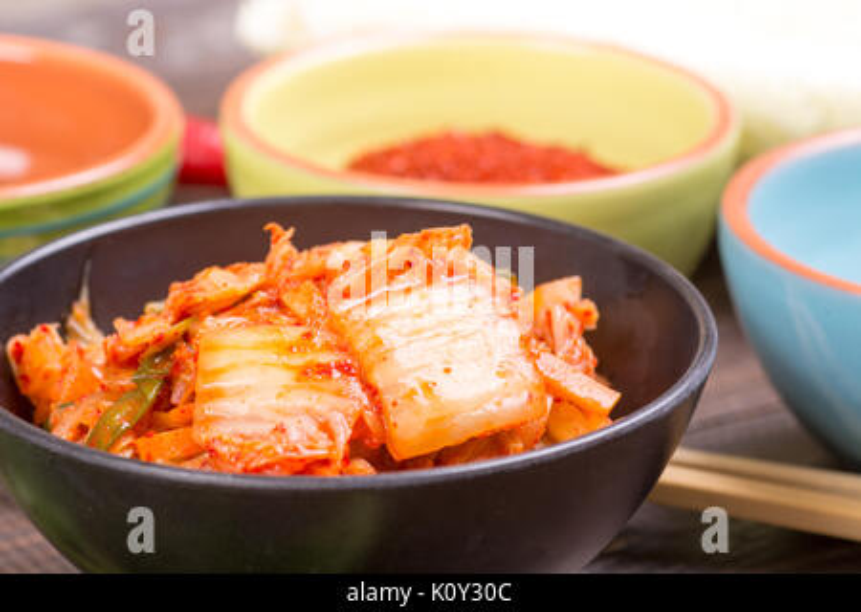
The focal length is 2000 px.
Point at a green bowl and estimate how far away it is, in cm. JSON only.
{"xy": [492, 94], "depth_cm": 56.0}
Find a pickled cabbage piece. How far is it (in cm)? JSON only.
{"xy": [441, 358], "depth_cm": 35.2}
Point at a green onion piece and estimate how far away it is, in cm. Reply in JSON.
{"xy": [132, 400], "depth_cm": 36.4}
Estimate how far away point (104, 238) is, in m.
0.399
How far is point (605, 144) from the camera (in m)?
0.545
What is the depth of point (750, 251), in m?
0.401
